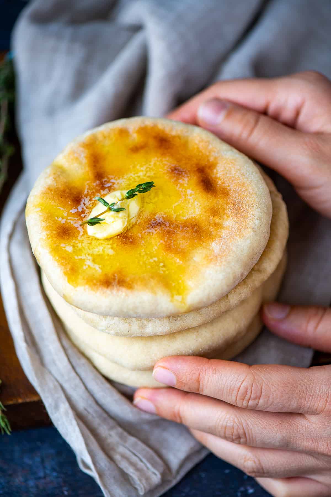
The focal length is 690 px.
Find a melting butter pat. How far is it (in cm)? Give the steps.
Position in the image: (115, 217)
Edges: (90, 235), (140, 195)
Span in pixels = √((140 − 90)² + (235 − 195)²) = 64 px
Actual span ≈ 3.1 cm
Depth = focal length × actual span ÷ span in pixels = 690 × 3.1 ÷ 64 = 33.4 cm
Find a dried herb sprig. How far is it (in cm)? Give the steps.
Position in the image: (113, 204)
Edges: (80, 225), (153, 181)
Span in pixels = √((153 − 80)² + (225 − 181)²) = 85 px
Actual span ≈ 4.0 cm
Depth = focal length × actual span ÷ span in pixels = 690 × 4.0 ÷ 85 = 32.5 cm
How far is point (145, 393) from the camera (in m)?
0.377
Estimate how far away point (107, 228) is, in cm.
33.0
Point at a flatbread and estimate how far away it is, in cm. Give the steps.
Position in the image: (167, 226)
Edges: (27, 230), (270, 209)
Span in pixels = √((270 − 27)² + (230 − 209)²) = 244 px
Actual span ≈ 11.9 cm
Depth = focal length × actual span ÷ span in pixels = 690 × 11.9 ÷ 244 = 33.7 cm
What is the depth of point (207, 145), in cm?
36.9
